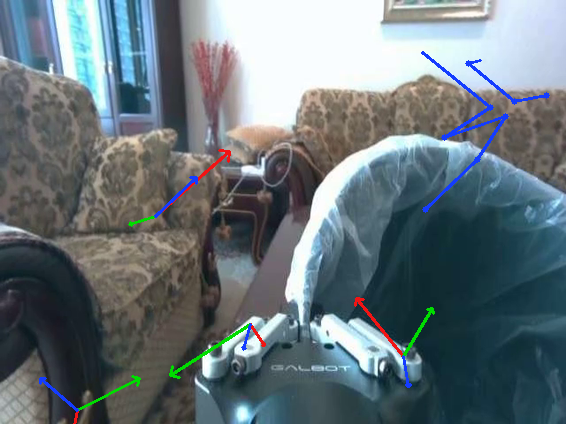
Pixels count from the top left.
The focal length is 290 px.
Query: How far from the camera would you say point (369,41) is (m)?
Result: 2.37
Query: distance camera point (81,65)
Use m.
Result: 2.47
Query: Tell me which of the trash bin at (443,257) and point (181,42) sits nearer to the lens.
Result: trash bin at (443,257)
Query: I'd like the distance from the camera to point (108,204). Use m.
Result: 1.22
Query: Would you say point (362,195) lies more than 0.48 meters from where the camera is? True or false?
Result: False.
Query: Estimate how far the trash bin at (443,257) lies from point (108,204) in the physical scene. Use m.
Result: 1.33
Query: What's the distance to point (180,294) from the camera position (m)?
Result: 1.10
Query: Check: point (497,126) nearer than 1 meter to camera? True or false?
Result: False.
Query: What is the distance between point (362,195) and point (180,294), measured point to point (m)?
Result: 1.02
